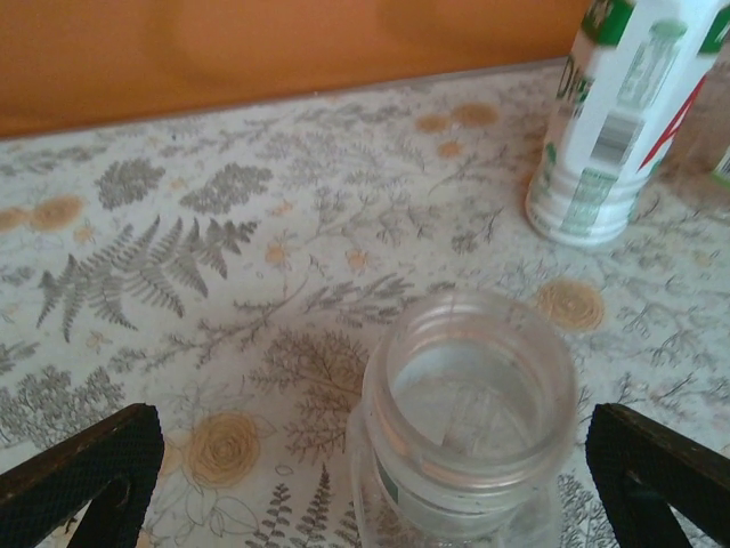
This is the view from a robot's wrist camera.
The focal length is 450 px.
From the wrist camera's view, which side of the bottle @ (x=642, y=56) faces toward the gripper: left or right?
left
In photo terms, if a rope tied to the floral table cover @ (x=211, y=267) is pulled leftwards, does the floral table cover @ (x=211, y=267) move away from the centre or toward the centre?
away from the centre
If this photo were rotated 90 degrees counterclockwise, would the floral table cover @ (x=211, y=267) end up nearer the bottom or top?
bottom
